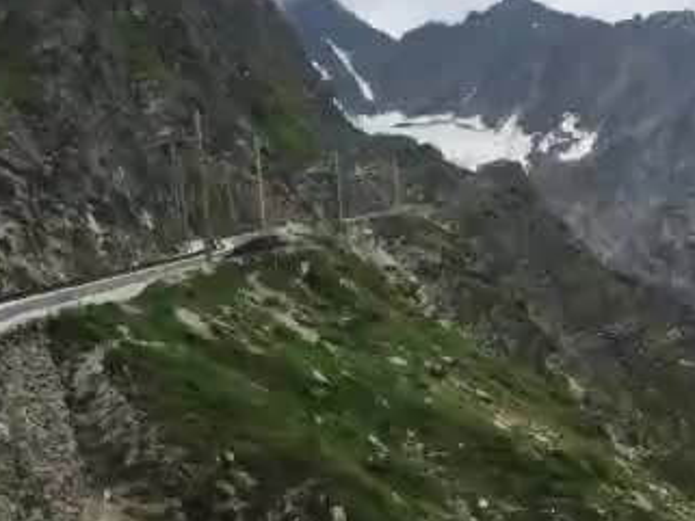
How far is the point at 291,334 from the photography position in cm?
5353

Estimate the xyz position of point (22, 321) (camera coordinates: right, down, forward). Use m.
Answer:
(-8.69, 1.63, 35.99)

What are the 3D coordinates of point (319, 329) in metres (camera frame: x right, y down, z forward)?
(-1.26, 3.13, 59.80)

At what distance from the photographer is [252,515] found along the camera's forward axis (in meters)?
31.6

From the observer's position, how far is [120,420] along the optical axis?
3249cm

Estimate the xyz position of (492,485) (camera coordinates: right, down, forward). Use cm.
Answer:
(486, 755, 4398)

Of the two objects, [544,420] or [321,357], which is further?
[544,420]

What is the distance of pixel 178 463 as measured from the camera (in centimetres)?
3153

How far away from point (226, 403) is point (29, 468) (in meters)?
8.75

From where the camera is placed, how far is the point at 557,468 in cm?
4807

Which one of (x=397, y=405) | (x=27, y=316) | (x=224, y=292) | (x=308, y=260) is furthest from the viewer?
(x=308, y=260)

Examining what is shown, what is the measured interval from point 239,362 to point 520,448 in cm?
1227

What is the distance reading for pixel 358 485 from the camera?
1361 inches

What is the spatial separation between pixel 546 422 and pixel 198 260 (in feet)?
78.3

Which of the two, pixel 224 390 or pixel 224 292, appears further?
pixel 224 292

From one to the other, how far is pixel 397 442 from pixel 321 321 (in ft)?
65.8

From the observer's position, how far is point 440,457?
44.3 meters

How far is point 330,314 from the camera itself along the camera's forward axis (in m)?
66.4

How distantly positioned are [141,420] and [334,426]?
29.4ft

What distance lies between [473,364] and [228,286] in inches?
843

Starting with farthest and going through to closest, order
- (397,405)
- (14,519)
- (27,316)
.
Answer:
(397,405)
(27,316)
(14,519)

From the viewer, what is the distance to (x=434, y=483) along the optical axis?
1588 inches

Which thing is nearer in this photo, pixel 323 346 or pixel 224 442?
pixel 224 442
